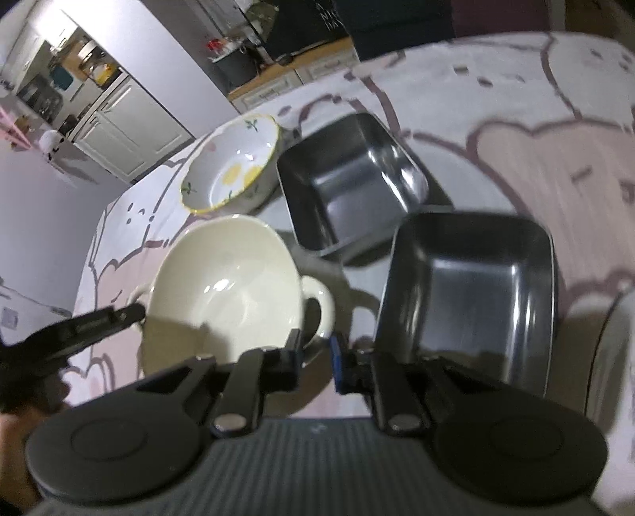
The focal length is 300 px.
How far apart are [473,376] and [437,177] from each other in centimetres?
21.6

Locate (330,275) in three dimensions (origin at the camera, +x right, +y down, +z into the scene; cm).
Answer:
(1.0, 0.5, 25.1)

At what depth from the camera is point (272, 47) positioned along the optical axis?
1.52 metres

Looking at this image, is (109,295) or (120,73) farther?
(120,73)

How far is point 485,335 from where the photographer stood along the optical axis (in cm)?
17.8

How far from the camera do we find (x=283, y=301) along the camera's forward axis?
18.4 cm

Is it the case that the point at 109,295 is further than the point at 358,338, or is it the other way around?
the point at 109,295

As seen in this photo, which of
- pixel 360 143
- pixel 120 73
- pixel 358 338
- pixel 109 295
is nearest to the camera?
pixel 358 338

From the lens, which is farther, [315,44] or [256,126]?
[315,44]

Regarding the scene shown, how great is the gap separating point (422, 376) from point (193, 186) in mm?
366

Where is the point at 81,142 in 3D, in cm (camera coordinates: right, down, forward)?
(-206.2, -111.5, 177.6)

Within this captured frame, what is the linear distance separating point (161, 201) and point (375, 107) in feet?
1.22

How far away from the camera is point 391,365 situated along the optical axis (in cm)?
8.5

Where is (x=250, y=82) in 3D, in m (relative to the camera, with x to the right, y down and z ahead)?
(-0.463, -1.287, 1.701)

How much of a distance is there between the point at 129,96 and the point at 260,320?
2.33 meters

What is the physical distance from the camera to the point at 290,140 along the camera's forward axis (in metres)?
0.35

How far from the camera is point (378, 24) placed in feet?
2.37

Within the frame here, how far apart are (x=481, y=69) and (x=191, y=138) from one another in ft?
7.62

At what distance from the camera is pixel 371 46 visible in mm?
810

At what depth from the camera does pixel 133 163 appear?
2.17 metres

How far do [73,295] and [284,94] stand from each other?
878 mm

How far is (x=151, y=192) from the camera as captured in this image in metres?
0.49

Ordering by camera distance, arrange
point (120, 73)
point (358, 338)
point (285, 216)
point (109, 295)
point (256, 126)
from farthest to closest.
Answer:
1. point (120, 73)
2. point (109, 295)
3. point (256, 126)
4. point (285, 216)
5. point (358, 338)
